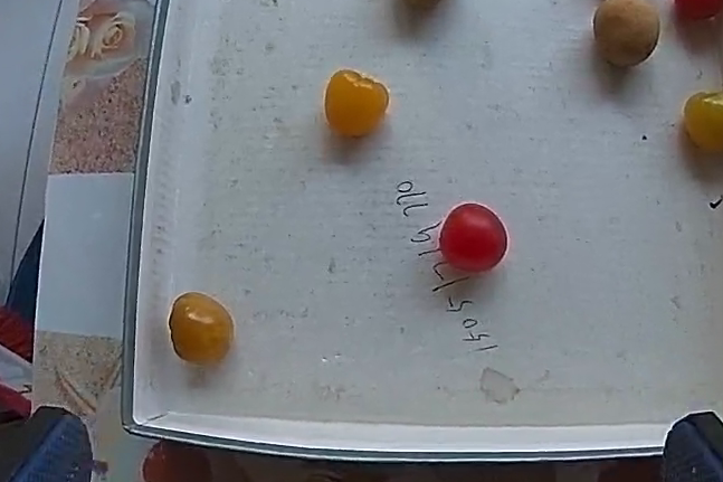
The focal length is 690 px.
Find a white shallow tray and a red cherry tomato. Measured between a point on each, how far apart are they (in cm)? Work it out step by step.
White shallow tray: pixel (636, 301), depth ≈ 22.4 cm
Red cherry tomato: pixel (475, 241), depth ≈ 21.5 cm
Gap in the image plane ≈ 6.2 cm
Depth gap = 22.4 − 21.5 = 0.9 cm
Straight-line distance = √(gap in the image plane² + depth gap²) = √(6.2² + 0.9²) = 6.3 cm
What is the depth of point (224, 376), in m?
0.23
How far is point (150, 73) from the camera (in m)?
0.22
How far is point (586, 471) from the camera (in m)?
0.22
